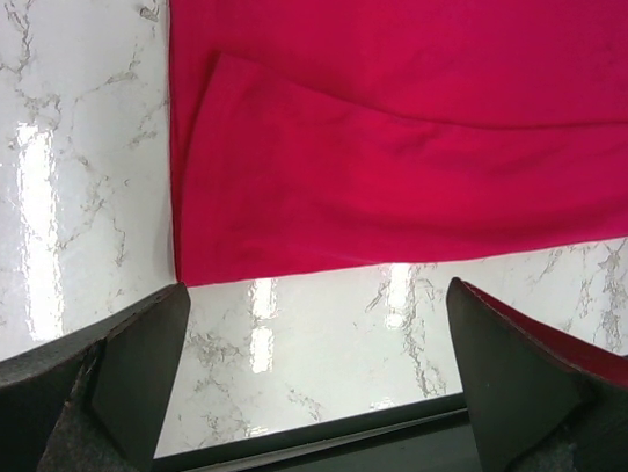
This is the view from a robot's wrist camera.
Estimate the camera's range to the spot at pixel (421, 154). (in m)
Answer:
0.332
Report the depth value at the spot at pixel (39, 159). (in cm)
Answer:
24.3
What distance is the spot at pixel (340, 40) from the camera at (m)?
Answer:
0.292
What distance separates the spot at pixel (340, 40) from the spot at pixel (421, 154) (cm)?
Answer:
10.0
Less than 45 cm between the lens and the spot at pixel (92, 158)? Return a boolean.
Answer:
True
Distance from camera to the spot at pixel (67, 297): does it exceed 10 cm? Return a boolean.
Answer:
True
